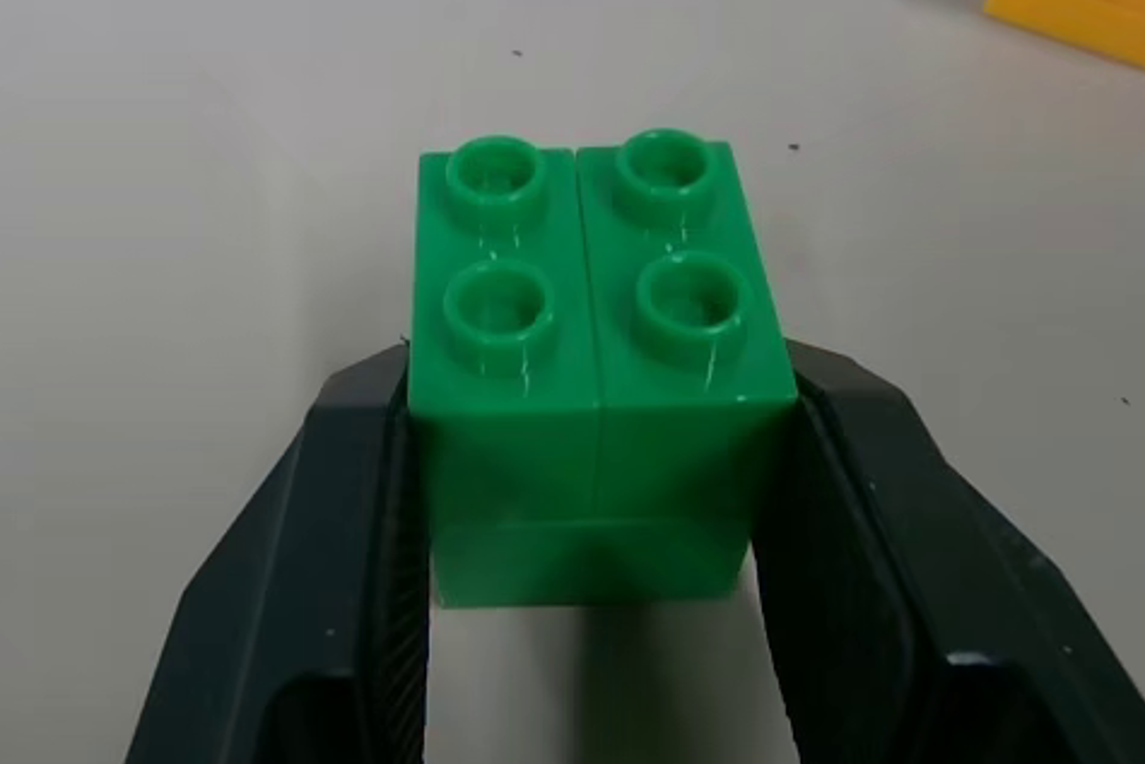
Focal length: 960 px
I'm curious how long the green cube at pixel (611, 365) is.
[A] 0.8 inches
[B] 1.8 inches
[B]
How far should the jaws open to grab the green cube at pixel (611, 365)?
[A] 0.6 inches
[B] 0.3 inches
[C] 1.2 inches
[C]
